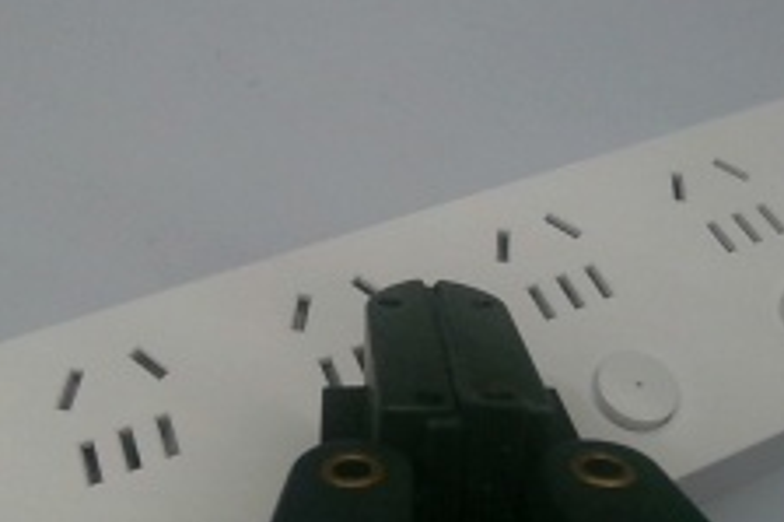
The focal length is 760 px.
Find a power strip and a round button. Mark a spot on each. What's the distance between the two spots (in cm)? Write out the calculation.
Power strip: at (183, 404), depth ≈ 12.8 cm
Round button: at (635, 390), depth ≈ 13.1 cm
Gap in the image plane ≈ 7.7 cm
Depth gap = 13.1 − 12.8 = 0.3 cm
Distance = √(gap in the image plane² + depth gap²) = √(7.7² + 0.3²) = 7.7 cm
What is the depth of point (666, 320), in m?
0.140
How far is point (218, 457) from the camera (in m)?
0.123
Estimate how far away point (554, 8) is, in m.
0.237
